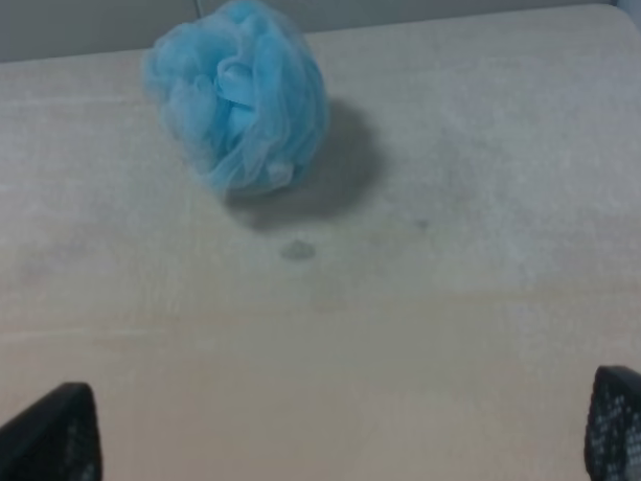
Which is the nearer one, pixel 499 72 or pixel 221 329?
pixel 221 329

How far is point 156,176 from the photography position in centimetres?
52.5

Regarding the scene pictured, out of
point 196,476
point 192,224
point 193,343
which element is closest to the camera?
point 196,476

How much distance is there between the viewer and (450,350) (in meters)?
0.41

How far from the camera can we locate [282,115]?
43.3 centimetres

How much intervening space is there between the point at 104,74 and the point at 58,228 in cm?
19.5

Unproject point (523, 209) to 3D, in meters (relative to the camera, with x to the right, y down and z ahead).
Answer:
(0.151, -0.023, 0.478)

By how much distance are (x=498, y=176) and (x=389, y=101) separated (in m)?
0.12

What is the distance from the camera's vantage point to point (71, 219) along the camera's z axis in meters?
0.50

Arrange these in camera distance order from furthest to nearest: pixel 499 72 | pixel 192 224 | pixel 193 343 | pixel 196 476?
pixel 499 72 > pixel 192 224 > pixel 193 343 > pixel 196 476

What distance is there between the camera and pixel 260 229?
0.48m

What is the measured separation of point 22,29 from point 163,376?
405 millimetres

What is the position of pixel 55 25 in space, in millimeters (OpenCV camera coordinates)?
(-254, -206, 618)

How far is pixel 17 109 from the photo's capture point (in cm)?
59.3

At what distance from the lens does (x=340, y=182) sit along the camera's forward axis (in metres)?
0.51

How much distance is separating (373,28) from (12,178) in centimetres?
36.4

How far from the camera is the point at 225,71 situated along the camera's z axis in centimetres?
43.1

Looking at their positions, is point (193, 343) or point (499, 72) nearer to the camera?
point (193, 343)

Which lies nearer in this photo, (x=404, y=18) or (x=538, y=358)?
(x=538, y=358)

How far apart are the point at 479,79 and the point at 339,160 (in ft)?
0.52

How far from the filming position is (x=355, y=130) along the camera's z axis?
545 mm

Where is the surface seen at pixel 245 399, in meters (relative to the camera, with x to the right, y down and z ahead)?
(-0.046, 0.098, 0.394)

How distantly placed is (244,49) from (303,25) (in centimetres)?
22.5
